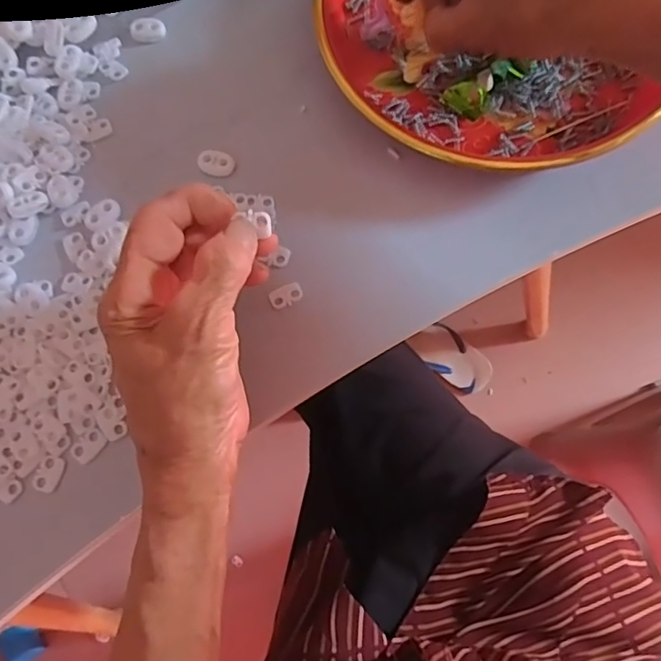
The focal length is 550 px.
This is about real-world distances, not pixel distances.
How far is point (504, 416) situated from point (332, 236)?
0.784 metres

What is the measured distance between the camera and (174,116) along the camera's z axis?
1.145 feet

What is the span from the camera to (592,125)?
0.324m

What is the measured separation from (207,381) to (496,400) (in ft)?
2.843

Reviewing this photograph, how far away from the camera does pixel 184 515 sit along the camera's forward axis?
226mm

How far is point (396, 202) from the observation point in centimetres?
32.5

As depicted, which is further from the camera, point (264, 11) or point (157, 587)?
point (264, 11)

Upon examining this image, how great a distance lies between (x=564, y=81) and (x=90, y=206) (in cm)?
28.8

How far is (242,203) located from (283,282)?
0.053 metres

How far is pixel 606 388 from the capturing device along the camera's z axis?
102.5 centimetres

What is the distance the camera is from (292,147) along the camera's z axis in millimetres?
338

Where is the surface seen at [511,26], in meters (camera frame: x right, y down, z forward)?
(0.082, -0.139, 0.255)

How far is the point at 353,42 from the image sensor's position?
349mm

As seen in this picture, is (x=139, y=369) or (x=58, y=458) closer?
(x=139, y=369)

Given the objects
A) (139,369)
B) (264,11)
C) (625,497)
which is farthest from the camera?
(625,497)

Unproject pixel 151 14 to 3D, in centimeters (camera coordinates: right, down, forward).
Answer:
(-11.5, -20.4, 36.5)

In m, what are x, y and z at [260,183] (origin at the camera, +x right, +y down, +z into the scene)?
(-0.041, -0.087, 0.332)

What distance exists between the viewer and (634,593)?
1.247 ft

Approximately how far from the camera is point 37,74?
349mm

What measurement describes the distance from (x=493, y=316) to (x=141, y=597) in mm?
869

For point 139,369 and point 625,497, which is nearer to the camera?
point 139,369

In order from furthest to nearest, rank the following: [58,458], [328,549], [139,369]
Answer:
[328,549] > [58,458] > [139,369]

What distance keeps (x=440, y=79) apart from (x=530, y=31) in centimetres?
9.0
